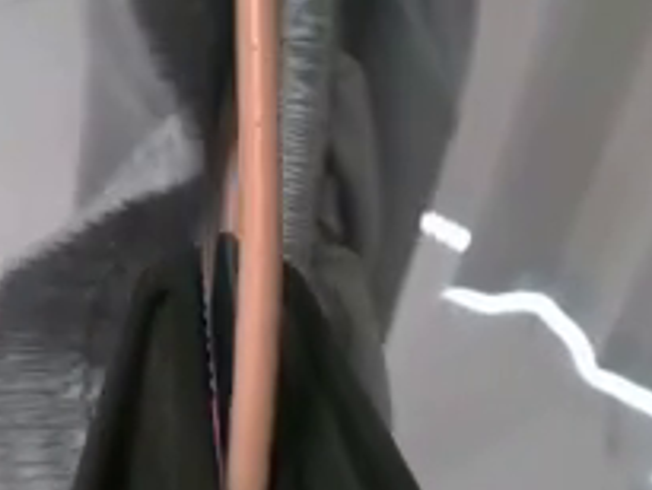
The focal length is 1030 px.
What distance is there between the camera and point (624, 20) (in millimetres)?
1440

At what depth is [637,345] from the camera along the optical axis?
157.2cm

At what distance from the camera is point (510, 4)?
4.991ft

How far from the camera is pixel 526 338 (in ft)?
5.42

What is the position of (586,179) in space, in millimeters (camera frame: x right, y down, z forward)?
(366, -92, 1604)

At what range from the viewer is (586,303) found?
5.414 feet

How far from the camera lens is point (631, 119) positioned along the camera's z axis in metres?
1.52

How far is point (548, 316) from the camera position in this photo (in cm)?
169.1

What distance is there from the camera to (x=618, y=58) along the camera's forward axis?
1478 mm

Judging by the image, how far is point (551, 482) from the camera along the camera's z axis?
1.46 meters
